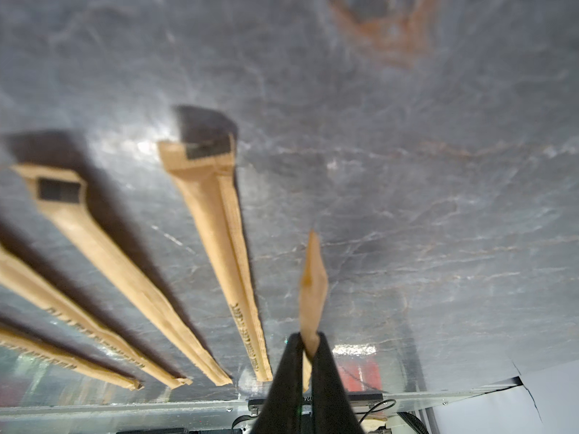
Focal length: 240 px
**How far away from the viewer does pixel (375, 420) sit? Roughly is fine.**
about 57 cm

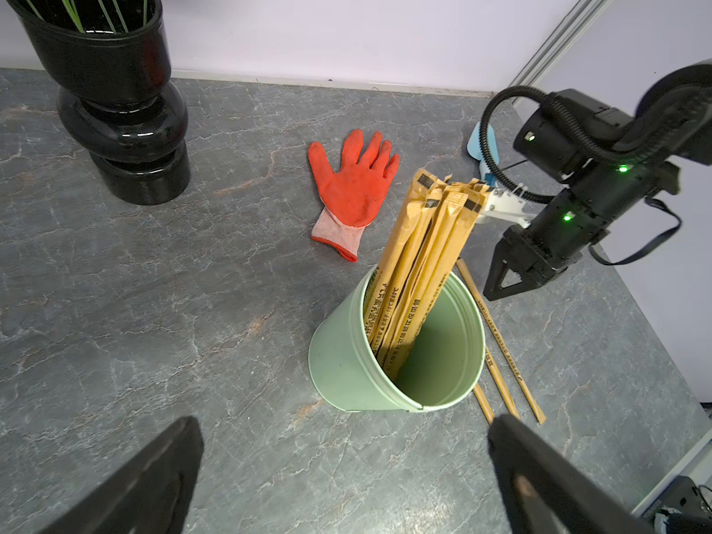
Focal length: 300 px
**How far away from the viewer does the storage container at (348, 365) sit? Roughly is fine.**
about 22 cm

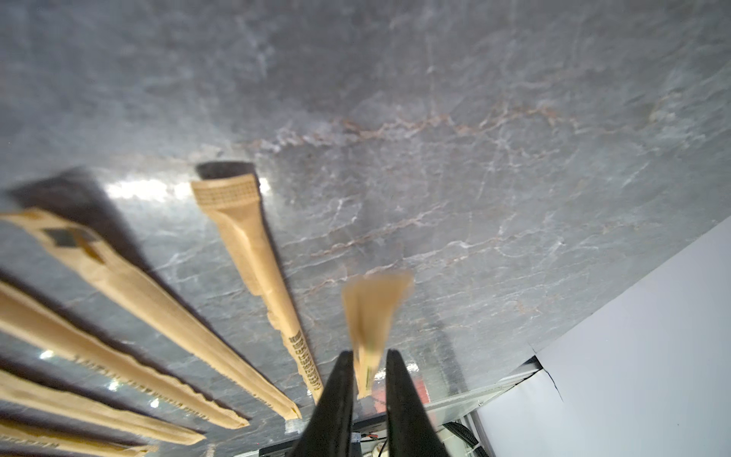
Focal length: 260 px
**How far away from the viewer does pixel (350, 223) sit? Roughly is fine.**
about 8 cm

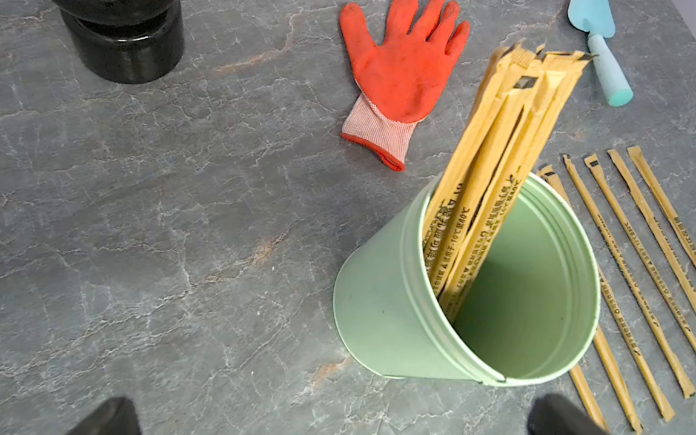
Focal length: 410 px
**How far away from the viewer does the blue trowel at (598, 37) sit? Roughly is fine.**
about 53 cm

